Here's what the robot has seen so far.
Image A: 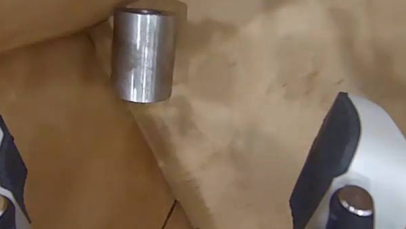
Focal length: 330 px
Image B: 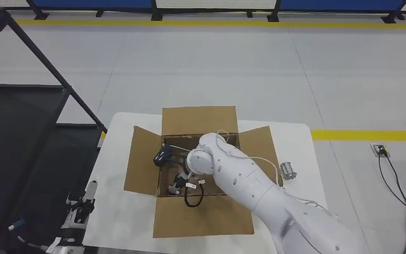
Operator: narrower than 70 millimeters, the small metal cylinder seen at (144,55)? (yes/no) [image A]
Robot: Yes.
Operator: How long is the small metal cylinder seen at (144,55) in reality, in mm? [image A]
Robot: 57 millimeters.
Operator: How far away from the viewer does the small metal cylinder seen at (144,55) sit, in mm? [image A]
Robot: 195 millimeters.
